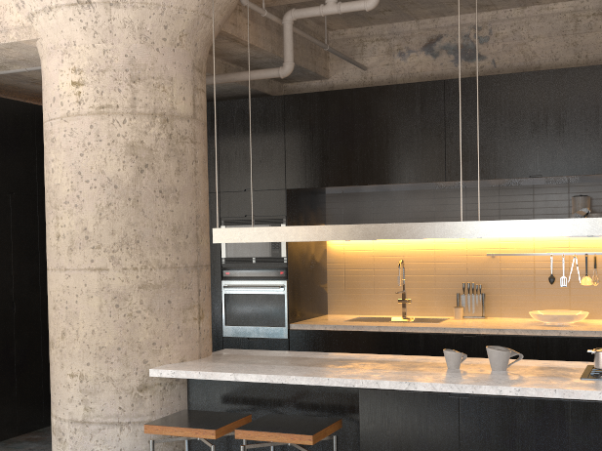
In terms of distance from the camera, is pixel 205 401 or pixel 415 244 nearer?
pixel 205 401

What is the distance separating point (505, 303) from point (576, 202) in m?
1.13

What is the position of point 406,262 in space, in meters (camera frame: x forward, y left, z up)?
(8.44, -1.02, -0.36)

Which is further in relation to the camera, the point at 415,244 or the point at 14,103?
the point at 415,244

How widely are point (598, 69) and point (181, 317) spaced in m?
3.81

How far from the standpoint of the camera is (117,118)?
17.3 feet

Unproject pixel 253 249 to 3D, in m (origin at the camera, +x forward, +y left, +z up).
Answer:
(7.96, 0.44, -0.22)

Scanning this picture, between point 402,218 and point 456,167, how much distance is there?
131 centimetres

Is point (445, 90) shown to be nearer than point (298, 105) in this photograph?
Yes

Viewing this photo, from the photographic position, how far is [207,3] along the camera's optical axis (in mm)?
5495

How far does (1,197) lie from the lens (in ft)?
24.8

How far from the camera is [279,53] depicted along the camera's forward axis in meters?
7.64

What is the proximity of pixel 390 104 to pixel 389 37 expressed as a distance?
1.35m

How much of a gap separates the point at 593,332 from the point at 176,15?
4.02 metres

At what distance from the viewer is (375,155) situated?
751 cm

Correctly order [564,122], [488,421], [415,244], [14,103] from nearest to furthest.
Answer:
1. [488,421]
2. [564,122]
3. [14,103]
4. [415,244]

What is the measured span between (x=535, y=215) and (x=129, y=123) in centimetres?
420

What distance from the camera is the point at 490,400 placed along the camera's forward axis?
4390mm

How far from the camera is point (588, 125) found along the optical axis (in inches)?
270

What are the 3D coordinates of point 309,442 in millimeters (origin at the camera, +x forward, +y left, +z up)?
(4434, -45, -1123)

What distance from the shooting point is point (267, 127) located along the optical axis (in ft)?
25.9

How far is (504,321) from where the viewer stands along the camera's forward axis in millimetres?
7709

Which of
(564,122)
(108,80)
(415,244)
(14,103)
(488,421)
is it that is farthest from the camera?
(415,244)
